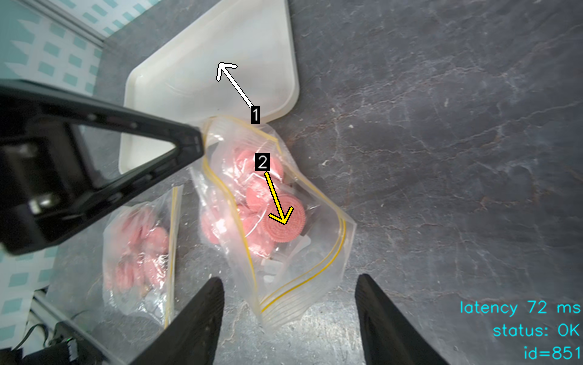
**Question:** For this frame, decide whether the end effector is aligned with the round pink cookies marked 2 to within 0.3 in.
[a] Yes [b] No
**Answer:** [b] No

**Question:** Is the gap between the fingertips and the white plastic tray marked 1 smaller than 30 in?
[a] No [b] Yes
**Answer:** [b] Yes

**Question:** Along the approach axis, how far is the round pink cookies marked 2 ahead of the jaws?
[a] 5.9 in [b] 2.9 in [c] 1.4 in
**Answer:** [b] 2.9 in

